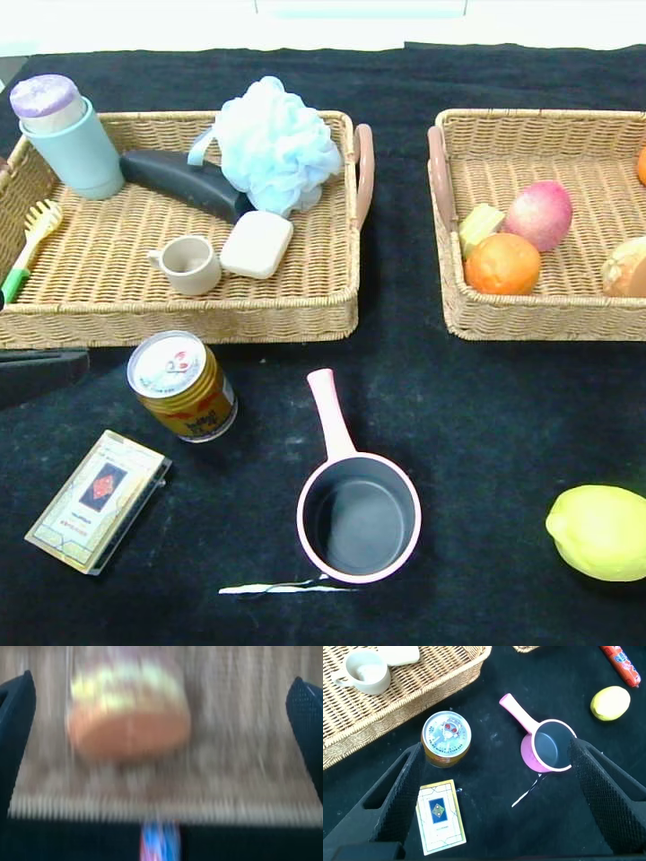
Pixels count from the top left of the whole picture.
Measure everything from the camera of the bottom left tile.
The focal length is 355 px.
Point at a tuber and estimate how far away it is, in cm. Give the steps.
Pixel: (128, 712)
Opposite edges: (67, 706), (185, 696)
Size in the image = sqrt((185 - 67)^2 + (706 - 696)^2) = 118 px
Real size: about 6.8 cm
Distance = focal length * real size / size in the image = 355 * 6.8 / 118 = 20.5 cm
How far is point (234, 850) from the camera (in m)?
0.264
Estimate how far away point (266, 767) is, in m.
0.259
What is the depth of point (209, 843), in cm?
26.3
